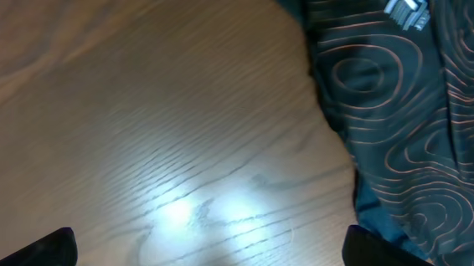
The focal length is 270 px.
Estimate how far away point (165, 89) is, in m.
0.244
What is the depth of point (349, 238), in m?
0.090
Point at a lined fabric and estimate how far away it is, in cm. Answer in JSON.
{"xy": [395, 74], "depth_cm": 21.8}
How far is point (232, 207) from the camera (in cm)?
28.9
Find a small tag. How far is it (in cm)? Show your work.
Position in the image: (408, 12)
Opposite edges: (390, 15), (429, 15)
Apparent size = 429 − 390 = 39 px
Physical size ≈ 2.8 cm
Depth = focal length × physical size ÷ apparent size = 270 × 2.8 ÷ 39 = 19.4 cm
